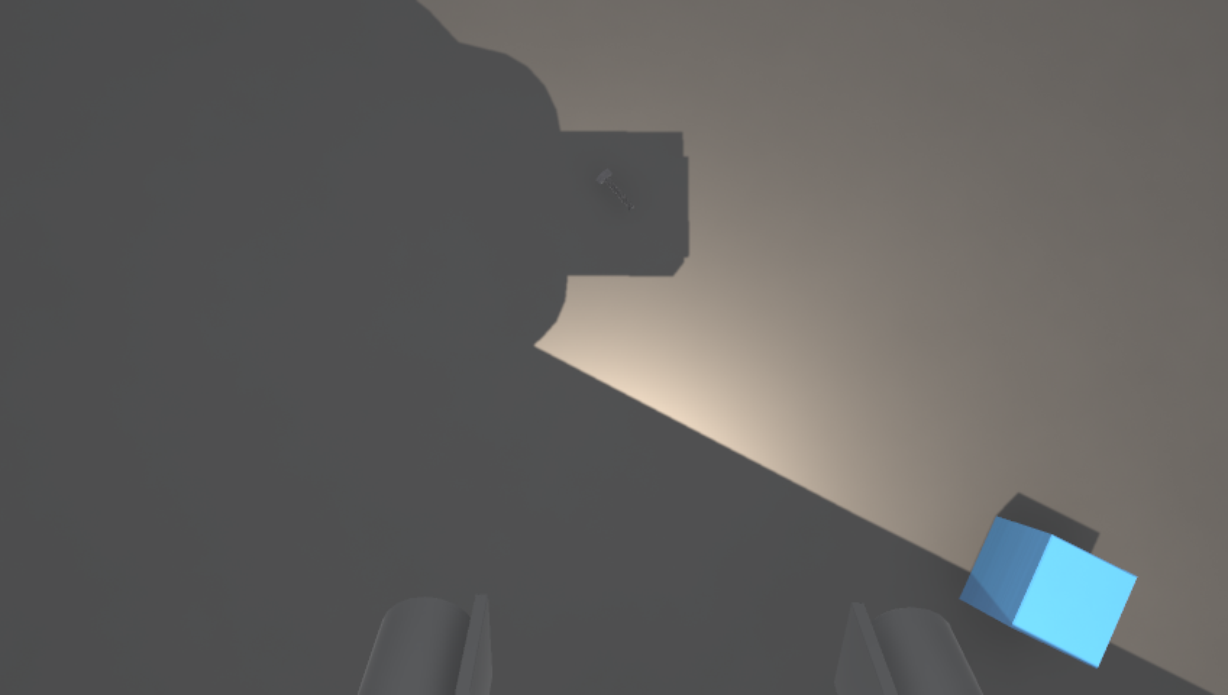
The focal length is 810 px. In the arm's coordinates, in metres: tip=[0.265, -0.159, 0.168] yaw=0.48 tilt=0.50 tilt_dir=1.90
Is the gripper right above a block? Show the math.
Block: at (1049, 590)
Where the gripper would land: (578, 452)
Offset right in the image: about 0.190 m
Offset up in the image: about -0.047 m
Image right, in the arm's axes = (cos(yaw), sin(yaw)) = (cos(0.48), sin(0.48)) = (0.887, 0.462)
Image up, in the arm's axes = (-sin(yaw), cos(yaw)) = (-0.462, 0.887)
Move = offset right * image right + offset up * image up = 0.190 * (0.887, 0.462) + (-0.047) * (-0.462, 0.887) = (0.190, 0.046) m
Goal = tip + move = (0.265, -0.159) + (0.190, 0.046) = (0.455, -0.113) m
Distance to move = sqrt(0.190^2 + 0.046^2) = 0.195 m
Lined up (within 0.02 m)? 0.195 >= 0.02, so no
